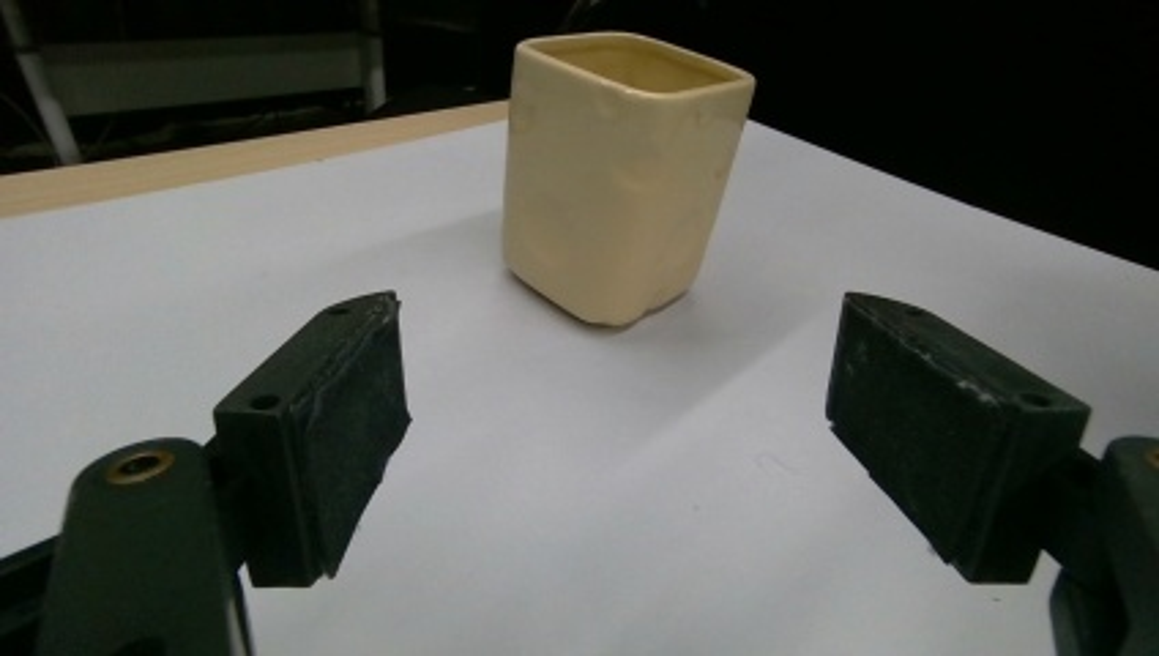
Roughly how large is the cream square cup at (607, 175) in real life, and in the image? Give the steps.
Real size ≈ 13.7 cm
Edge pixels: (573, 313), (642, 37)
Apparent size = √((642 − 573)² + (313 − 37)²) = 284 px
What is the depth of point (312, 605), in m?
0.165
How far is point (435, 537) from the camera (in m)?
0.187
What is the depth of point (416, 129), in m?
0.494
